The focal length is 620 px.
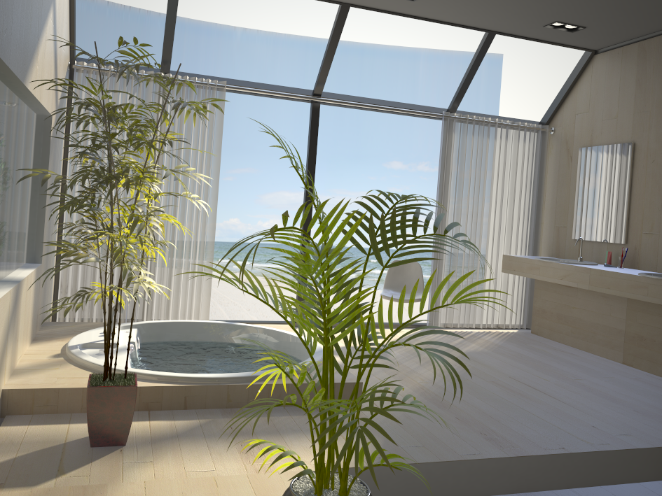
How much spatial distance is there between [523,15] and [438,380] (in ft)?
9.68

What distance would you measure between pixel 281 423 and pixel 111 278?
1.11 metres

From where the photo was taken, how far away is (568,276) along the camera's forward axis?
5.19 m

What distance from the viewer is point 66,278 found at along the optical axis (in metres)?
4.91

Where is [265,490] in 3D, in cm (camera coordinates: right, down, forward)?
(-25, 92, 240)

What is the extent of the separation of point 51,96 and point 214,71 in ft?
39.1

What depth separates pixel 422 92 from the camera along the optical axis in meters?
16.1

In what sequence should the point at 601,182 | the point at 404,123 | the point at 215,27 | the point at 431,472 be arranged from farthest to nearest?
1. the point at 404,123
2. the point at 215,27
3. the point at 601,182
4. the point at 431,472

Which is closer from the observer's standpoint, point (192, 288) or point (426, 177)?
point (192, 288)

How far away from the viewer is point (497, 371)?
4566 millimetres

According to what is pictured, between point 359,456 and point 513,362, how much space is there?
11.1ft

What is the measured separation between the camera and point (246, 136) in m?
15.6

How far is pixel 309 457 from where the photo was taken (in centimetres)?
273

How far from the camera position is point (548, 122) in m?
6.28

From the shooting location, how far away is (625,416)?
368 centimetres

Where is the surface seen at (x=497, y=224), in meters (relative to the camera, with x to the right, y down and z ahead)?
(1.65, -0.24, 6.15)

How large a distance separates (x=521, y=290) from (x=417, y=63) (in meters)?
11.1

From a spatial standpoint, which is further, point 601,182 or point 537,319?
point 537,319

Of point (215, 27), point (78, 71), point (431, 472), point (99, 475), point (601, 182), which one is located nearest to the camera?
point (99, 475)

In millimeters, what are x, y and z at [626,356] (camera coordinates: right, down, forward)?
(2402, 879, 5084)

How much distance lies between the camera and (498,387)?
4.10m

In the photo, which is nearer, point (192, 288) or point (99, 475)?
point (99, 475)

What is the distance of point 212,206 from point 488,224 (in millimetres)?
2687
